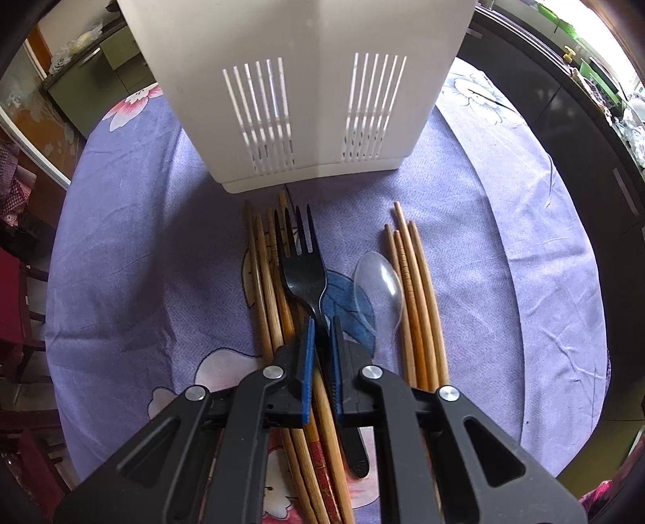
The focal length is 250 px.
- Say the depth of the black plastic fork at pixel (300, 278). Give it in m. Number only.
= 0.138
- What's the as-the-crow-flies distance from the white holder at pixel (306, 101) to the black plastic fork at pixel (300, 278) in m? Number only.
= 0.093
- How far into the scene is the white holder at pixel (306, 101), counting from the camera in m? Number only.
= 0.096
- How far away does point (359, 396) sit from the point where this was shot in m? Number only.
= 0.070
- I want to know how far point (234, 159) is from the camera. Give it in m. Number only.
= 0.126
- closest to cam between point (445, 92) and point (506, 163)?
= point (506, 163)
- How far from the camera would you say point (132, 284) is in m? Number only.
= 0.141
